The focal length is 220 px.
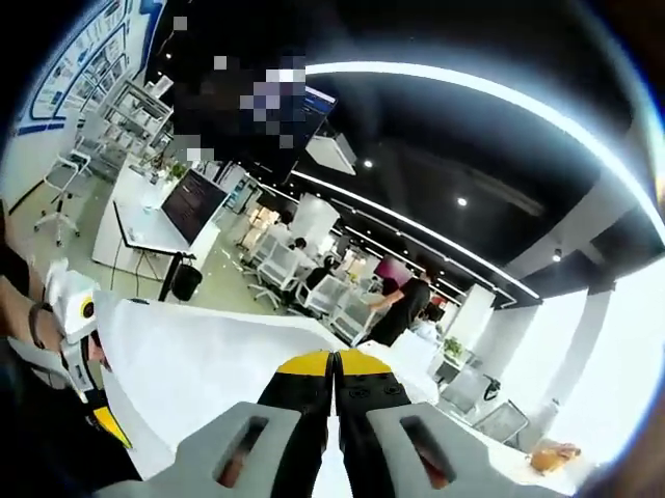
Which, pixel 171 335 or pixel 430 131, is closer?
pixel 171 335

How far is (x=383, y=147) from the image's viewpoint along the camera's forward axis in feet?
9.486

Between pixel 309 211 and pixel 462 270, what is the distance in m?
4.501

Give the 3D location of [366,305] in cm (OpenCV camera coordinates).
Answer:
(41.5, 67.3, 267.9)

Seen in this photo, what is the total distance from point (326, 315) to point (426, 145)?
8.821ft

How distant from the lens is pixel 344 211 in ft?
19.523

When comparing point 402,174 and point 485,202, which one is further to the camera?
point 402,174

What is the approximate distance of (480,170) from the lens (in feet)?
6.782

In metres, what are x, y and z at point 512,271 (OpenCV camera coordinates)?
(3.590, 0.384, 3.278)

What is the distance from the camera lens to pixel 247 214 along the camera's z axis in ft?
16.823

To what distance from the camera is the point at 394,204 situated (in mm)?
4354

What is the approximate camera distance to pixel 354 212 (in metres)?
5.843

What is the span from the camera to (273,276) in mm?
3072

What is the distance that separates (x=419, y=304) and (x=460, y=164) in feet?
5.849

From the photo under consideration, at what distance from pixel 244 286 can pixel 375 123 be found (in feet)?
10.105

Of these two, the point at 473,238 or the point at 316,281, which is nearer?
the point at 316,281

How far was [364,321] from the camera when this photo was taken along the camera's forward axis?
101.86 inches
